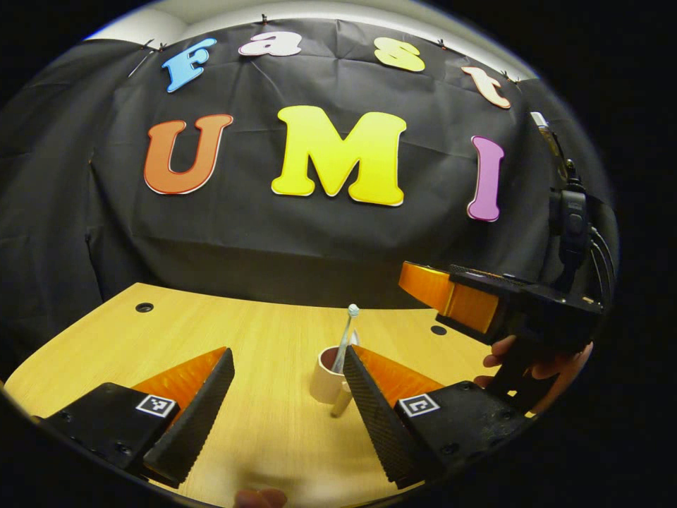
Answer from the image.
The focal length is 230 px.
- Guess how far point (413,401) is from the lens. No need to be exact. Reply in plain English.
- The depth is 3 inches.
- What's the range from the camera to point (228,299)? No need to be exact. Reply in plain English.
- Roughly 22 inches from the viewpoint.
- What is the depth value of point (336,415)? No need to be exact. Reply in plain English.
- About 10 inches from the camera.
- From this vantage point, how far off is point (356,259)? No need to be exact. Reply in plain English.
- Around 25 inches.
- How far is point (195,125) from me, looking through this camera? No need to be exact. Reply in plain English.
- Roughly 18 inches.
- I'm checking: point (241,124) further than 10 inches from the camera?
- Yes
